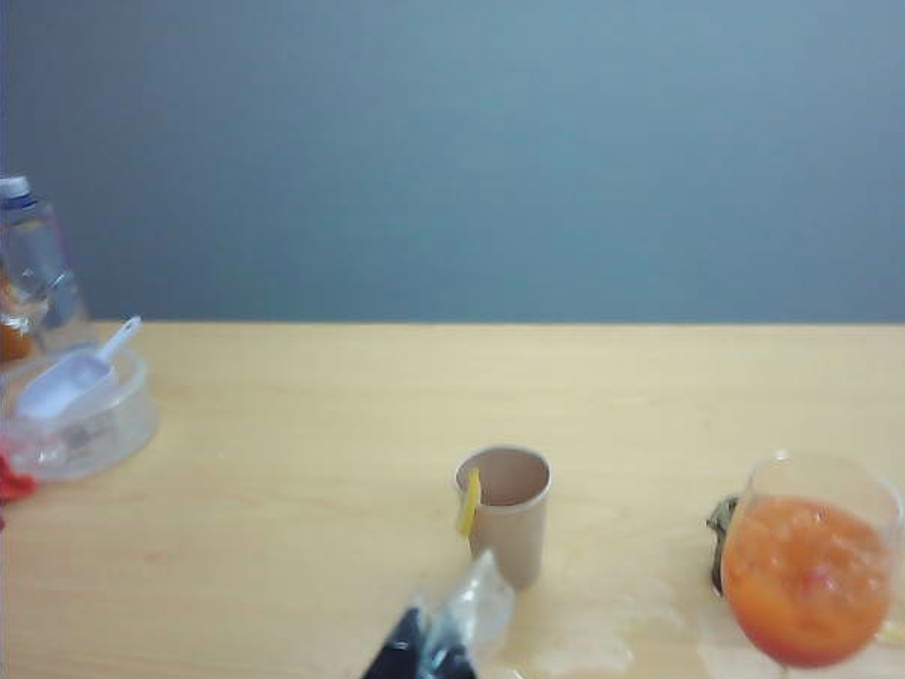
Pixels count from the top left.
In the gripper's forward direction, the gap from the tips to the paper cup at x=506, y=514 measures 30 cm.
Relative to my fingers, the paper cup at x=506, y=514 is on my right.
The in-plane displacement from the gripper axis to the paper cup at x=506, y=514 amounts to 2 cm to the right and 24 cm down.
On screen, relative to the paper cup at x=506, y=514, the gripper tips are lower.
